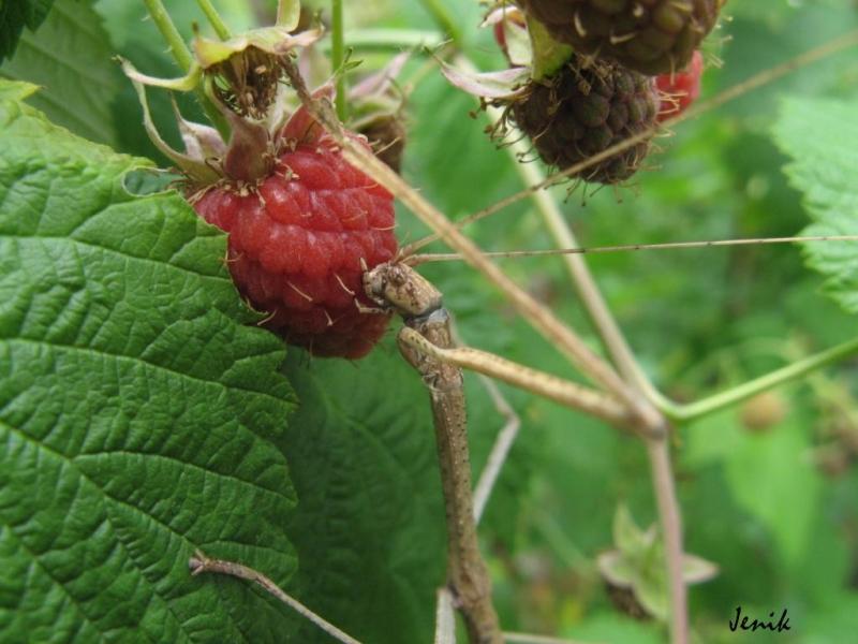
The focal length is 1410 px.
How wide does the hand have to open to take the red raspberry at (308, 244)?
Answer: 1.5 centimeters
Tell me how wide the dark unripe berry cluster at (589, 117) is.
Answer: 1.4 centimeters
